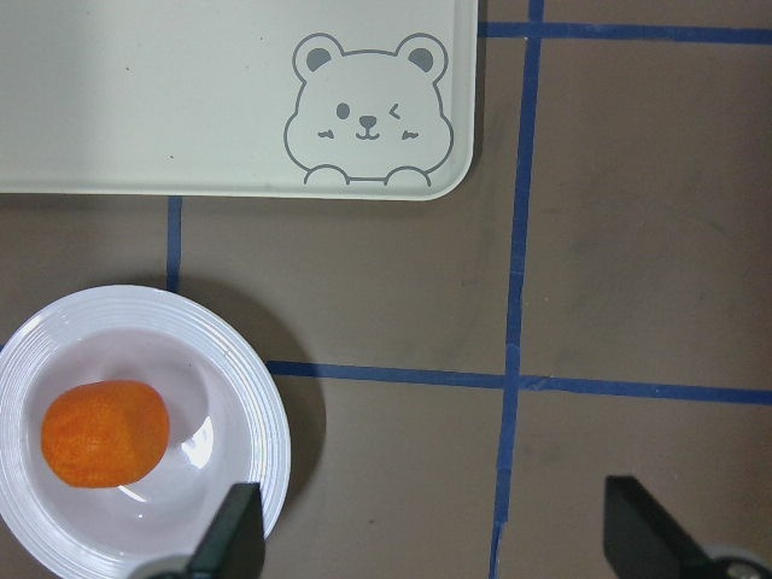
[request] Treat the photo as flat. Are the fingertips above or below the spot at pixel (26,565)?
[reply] The fingertips appear above the spot at pixel (26,565) in the photo.
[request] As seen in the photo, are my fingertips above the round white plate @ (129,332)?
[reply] No.
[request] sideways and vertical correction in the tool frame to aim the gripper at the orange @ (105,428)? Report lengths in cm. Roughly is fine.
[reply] Shift 19 centimetres to the left and 5 centimetres down.
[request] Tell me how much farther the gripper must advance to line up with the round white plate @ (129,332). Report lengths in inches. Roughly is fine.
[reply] I'd say 9 inches.
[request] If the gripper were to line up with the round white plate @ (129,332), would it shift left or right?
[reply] From what I can see, left.
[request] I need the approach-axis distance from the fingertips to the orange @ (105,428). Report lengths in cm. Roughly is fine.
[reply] The orange @ (105,428): 19 centimetres.
